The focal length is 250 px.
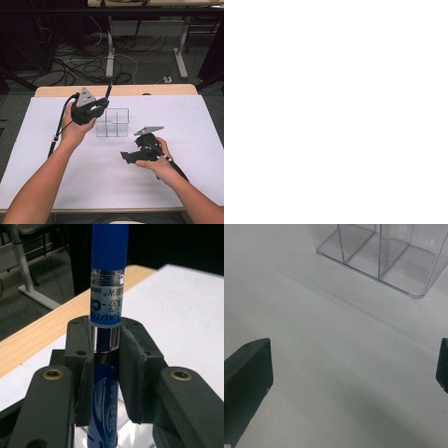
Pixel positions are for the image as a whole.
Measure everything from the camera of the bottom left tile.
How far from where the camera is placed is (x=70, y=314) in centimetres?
46.0

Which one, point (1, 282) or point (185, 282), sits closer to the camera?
point (185, 282)

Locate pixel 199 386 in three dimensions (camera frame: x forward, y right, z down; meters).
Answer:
(0.071, 0.024, 0.014)

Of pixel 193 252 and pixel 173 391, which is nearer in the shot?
pixel 173 391

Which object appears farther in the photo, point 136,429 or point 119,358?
point 136,429

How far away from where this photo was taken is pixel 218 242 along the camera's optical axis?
737 mm

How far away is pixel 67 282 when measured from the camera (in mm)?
1874

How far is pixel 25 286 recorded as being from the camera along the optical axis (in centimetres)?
172.8

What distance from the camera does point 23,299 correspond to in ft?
5.707

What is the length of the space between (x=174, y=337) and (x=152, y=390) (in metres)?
0.304

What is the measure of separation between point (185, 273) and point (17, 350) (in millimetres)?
373

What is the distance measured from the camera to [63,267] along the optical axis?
2.076 metres

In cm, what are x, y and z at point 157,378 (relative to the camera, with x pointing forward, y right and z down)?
(8.2, 1.5, 1.4)

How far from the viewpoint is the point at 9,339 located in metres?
0.410

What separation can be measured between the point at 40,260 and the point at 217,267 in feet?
5.967

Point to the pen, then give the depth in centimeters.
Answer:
[107, 285], 8.4 centimeters

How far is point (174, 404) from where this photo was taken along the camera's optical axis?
0.065 m

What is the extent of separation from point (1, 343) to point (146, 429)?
279 mm
